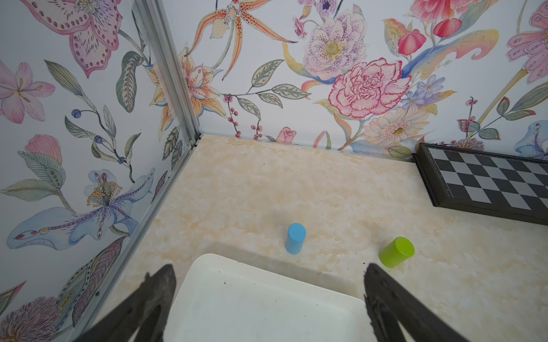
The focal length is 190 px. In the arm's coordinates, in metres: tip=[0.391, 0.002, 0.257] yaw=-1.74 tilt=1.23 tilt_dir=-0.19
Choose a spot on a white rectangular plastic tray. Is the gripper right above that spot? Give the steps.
White rectangular plastic tray: pixel (237, 302)
Where the gripper would land: (264, 331)
Error right in the picture ≈ -0.043 m
Error up in the picture ≈ 0.033 m
Picture right, in the arm's axes = (cos(yaw), sin(yaw)) = (cos(-1.74), sin(-1.74)) = (-0.168, -0.986)
Picture up, in the arm's axes = (-sin(yaw), cos(yaw)) = (0.986, -0.168)
Move = error right × picture right + error up × picture up = -0.043 × (-0.168, -0.986) + 0.033 × (0.986, -0.168) = (0.040, 0.037) m
New position = tip + move = (0.391, 0.002) + (0.040, 0.037) = (0.431, 0.039) m
Length of the move = √(0.040² + 0.037²) = 0.054 m
Lined up (within 0.02 m)? 0.054 ≥ 0.02, so no
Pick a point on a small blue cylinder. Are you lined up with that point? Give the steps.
Small blue cylinder: pixel (295, 232)
Where the gripper would land: (264, 331)
Error right in the picture ≈ 0.048 m
Error up in the picture ≈ 0.114 m
Picture right, in the arm's axes = (cos(yaw), sin(yaw)) = (cos(-1.74), sin(-1.74)) = (-0.168, -0.986)
Picture up, in the arm's axes = (-sin(yaw), cos(yaw)) = (0.986, -0.168)
Move = error right × picture right + error up × picture up = 0.048 × (-0.168, -0.986) + 0.114 × (0.986, -0.168) = (0.104, -0.066) m
New position = tip + move = (0.391, 0.002) + (0.104, -0.066) = (0.495, -0.064) m
Length of the move = √(0.104² + (-0.066)²) = 0.123 m
Lined up (within 0.02 m)? 0.123 ≥ 0.02, so no
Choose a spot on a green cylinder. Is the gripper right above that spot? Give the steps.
Green cylinder: pixel (398, 251)
Where the gripper would land: (264, 331)
Error right in the picture ≈ 0.207 m
Error up in the picture ≈ 0.087 m
Picture right, in the arm's axes = (cos(yaw), sin(yaw)) = (cos(-1.74), sin(-1.74)) = (-0.168, -0.986)
Picture up, in the arm's axes = (-sin(yaw), cos(yaw)) = (0.986, -0.168)
Move = error right × picture right + error up × picture up = 0.207 × (-0.168, -0.986) + 0.087 × (0.986, -0.168) = (0.051, -0.219) m
New position = tip + move = (0.391, 0.002) + (0.051, -0.219) = (0.442, -0.217) m
Length of the move = √(0.051² + (-0.219)²) = 0.225 m
Lined up (within 0.02 m)? 0.225 ≥ 0.02, so no
